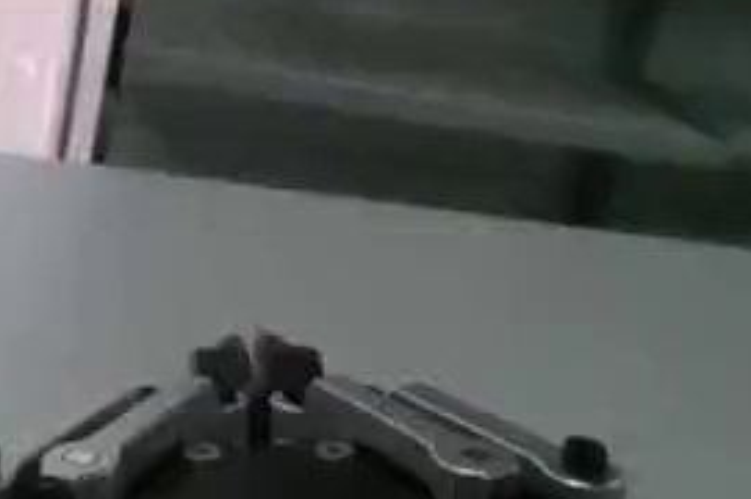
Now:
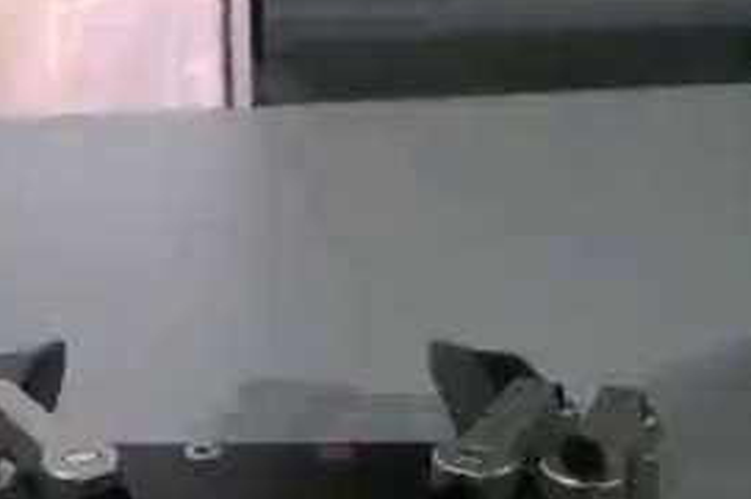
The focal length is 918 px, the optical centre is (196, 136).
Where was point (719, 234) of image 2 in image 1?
[565, 407]
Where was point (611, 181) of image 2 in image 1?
[465, 325]
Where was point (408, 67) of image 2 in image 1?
[250, 119]
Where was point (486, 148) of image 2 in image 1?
[345, 263]
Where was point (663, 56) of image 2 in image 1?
[484, 155]
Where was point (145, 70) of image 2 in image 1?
out of view
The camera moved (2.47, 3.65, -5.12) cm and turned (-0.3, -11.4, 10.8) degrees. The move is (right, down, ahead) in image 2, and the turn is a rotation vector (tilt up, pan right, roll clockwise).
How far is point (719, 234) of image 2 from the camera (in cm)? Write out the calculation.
In image 1: (565, 407)
Lens distortion: small
Without the rotation = (565, 407) rotated by (0.3, 11.4, -10.8) degrees = (849, 332)
Parallax in x = 849 − 719 = 130 px
Pixels from centre = 849 − 196 = 653 px
Depth = (focal length × move right − pixels from centre × move ahead) / parallax = (918 × 2.47 − 653 × (-5.12)) / 130 = (2267.46 − (-3343.36)) / 130 = 5610.82 / 130 = 43.2 cm
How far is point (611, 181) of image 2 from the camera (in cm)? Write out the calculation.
In image 1: (465, 325)
Lens distortion: small
Without the rotation = (465, 325) rotated by (0.3, 11.4, -10.8) degrees = (711, 260)
Parallax in x = 711 − 611 = 100 px
Pixels from centre = 711 − 196 = 515 px
Depth = (focal length × move right − pixels from centre × move ahead) / parallax = (918 × 2.47 − 515 × (-5.12)) / 100 = (2267.46 − (-2636.8)) / 100 = 4904.26 / 100 = 49.0 cm
